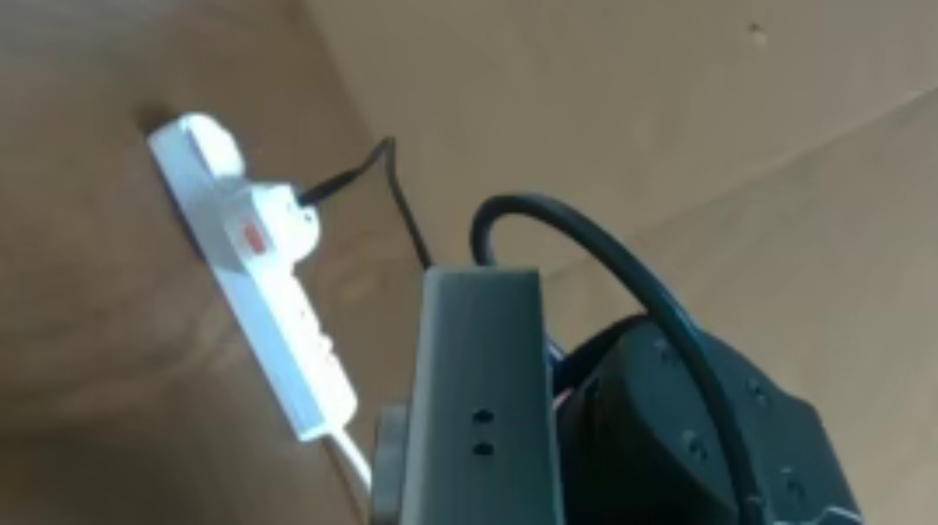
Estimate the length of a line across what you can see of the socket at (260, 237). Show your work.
Actual span ~ 21.2 cm
Edge pixels: (195, 112), (353, 413)
Span in pixels = sqrt((353 - 195)**2 + (413 - 112)**2) = 340 px
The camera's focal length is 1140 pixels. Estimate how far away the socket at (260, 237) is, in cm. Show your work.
Distance from the camera = focal length * actual span / span in pixels = 1140 * 21.2 / 340 = 71.1 cm
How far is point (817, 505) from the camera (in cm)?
26.1
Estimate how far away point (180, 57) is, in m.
0.795
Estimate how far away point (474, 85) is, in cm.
106.8
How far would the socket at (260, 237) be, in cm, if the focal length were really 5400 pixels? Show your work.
Distance from the camera = focal length * actual span / span in pixels = 5400 * 21.2 / 340 = 336.7 cm
